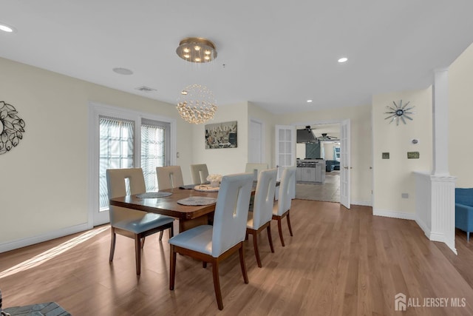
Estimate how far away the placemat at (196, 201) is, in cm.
198.2
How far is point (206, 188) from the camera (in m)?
2.637
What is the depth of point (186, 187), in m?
2.843
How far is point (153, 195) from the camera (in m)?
2.307
